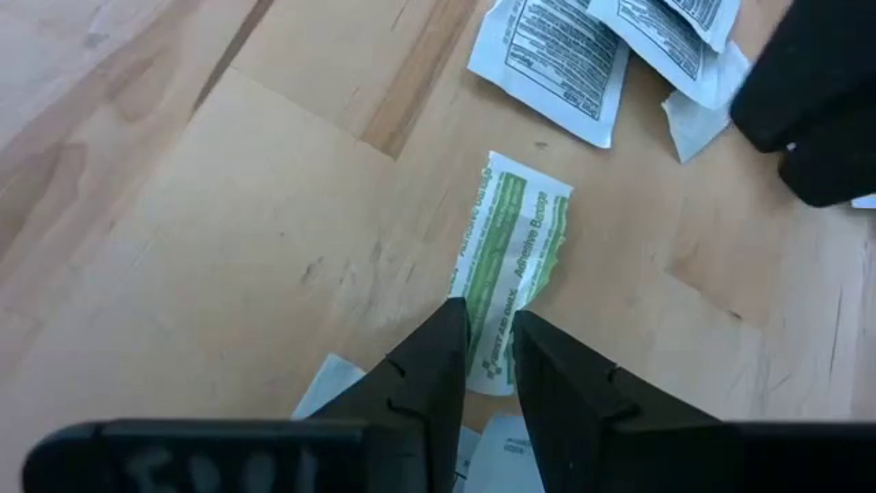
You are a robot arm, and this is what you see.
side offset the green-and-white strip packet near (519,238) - right 0.9 centimetres
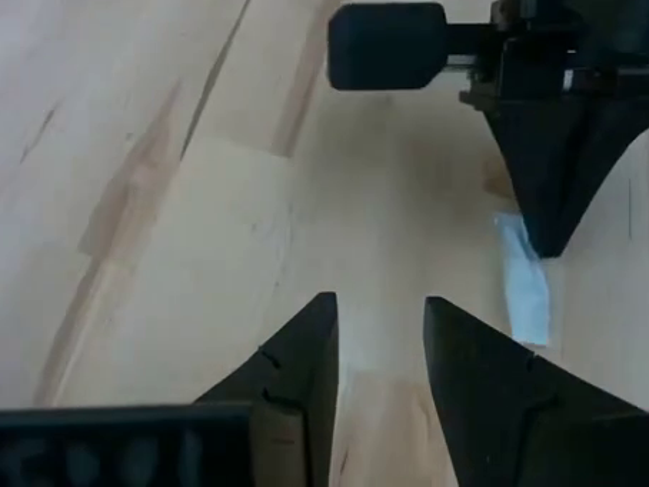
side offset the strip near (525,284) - right 6.8 centimetres
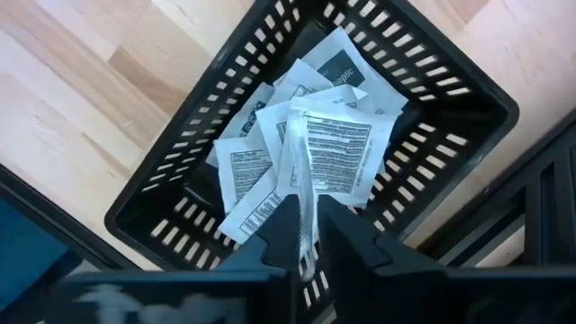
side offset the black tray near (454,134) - right 7.0 centimetres
